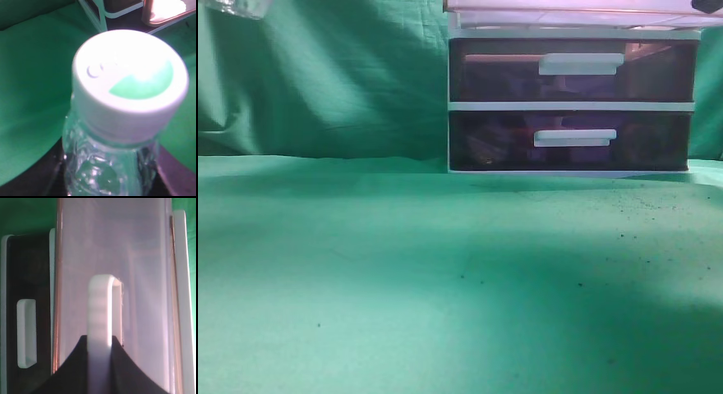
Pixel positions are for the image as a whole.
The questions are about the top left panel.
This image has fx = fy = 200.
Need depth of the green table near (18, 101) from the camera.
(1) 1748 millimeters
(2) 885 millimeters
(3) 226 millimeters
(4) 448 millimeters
4
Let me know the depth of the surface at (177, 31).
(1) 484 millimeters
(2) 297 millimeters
1
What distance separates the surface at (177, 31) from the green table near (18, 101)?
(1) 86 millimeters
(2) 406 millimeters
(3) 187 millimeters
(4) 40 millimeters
2
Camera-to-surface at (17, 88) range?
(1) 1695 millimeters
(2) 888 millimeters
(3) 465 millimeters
3
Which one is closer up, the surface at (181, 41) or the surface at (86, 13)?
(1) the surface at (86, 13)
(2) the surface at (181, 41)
2
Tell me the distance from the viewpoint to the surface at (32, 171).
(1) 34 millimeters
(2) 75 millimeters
2
